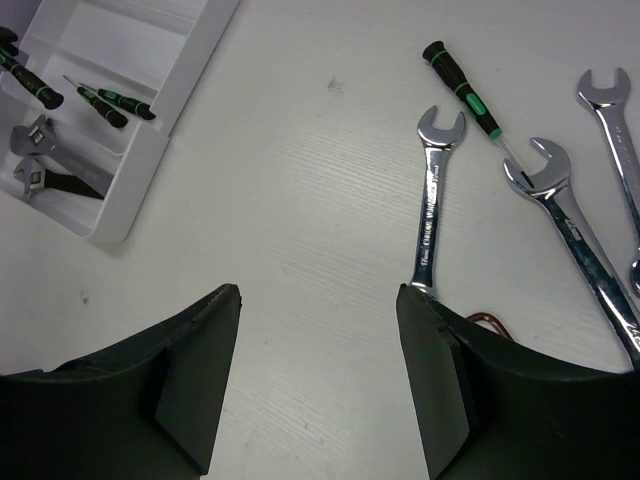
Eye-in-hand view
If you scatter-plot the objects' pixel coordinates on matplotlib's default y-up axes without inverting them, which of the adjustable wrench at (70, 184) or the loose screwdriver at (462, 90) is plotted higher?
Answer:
the adjustable wrench
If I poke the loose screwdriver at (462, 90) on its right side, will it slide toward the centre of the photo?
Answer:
yes
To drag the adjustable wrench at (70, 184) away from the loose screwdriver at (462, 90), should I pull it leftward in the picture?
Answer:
yes
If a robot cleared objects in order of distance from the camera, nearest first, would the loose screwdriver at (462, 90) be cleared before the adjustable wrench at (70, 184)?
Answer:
yes
